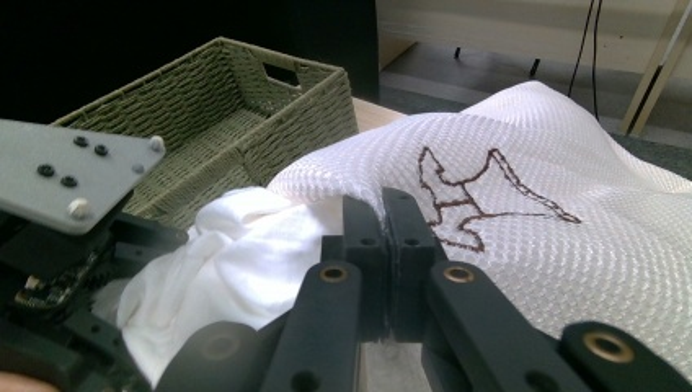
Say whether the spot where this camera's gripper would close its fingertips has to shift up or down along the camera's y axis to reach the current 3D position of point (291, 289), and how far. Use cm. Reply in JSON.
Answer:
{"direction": "down", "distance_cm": 2.0}

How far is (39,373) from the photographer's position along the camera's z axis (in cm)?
12.7

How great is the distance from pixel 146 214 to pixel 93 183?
174 millimetres

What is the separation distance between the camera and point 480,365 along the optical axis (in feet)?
0.167

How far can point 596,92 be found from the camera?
1.493 meters

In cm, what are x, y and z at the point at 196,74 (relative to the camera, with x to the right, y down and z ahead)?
(-21.4, -17.4, 50.9)

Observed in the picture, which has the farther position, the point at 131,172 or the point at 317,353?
the point at 131,172

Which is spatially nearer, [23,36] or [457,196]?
[457,196]

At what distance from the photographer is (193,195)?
30.2cm

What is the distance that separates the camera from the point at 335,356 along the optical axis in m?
0.050

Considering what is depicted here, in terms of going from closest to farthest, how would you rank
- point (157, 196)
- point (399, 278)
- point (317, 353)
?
point (317, 353)
point (399, 278)
point (157, 196)

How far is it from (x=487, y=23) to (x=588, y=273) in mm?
1423

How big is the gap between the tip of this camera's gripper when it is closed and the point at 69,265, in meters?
0.115

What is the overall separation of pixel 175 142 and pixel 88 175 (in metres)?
0.438

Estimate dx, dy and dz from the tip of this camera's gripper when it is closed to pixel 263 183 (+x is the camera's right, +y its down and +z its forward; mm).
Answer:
(-90, -18, 240)

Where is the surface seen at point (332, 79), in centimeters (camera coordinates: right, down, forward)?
(-1.4, -12.0, 36.7)

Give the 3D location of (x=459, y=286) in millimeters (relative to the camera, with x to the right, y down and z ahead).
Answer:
(21, 17, 66)

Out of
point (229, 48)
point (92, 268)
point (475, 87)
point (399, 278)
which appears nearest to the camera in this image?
point (399, 278)

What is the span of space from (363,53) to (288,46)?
0.345 metres

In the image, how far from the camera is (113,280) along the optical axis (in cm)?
16.8

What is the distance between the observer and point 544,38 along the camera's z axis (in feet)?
4.005

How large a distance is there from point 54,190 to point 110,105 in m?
0.402

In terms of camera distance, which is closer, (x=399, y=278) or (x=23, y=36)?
(x=399, y=278)

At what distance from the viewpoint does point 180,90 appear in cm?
50.0

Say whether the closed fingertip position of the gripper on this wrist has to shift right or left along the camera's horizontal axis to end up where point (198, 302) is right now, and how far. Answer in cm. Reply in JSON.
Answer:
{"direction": "left", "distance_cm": 5.4}

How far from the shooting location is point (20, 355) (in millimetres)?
123

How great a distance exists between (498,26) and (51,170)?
145.9 centimetres
